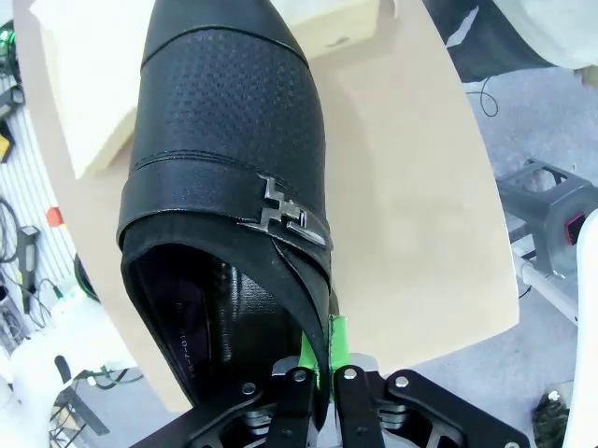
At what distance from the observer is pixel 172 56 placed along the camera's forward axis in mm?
122

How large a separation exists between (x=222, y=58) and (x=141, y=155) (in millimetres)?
50

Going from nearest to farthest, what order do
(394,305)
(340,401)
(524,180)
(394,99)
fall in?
1. (340,401)
2. (394,99)
3. (394,305)
4. (524,180)

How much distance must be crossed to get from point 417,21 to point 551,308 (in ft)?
4.998

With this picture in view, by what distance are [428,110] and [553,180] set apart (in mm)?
1141

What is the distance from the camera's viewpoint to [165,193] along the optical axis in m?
0.100

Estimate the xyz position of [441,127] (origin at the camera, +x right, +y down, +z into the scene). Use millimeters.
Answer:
(162, -118, 348)

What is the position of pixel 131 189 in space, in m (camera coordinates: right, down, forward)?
(-0.057, -0.015, 0.106)

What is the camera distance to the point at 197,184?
0.336 feet

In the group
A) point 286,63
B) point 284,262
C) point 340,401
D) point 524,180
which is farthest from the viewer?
point 524,180

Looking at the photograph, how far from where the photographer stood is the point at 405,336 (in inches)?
16.47

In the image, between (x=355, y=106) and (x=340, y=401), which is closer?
(x=340, y=401)

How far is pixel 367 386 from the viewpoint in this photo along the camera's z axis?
0.302 feet

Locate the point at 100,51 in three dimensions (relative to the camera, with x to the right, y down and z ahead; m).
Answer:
(-0.236, -0.215, 0.315)

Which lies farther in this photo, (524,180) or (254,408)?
(524,180)

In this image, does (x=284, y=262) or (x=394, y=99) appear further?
(x=394, y=99)

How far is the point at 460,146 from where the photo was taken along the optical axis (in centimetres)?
35.0

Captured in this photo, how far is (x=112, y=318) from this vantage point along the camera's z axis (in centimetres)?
49.2

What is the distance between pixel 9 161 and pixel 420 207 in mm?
882

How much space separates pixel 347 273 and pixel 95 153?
34.5 centimetres

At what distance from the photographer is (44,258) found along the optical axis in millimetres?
635

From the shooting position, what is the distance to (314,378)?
0.101 meters

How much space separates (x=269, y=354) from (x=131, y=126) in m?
0.293
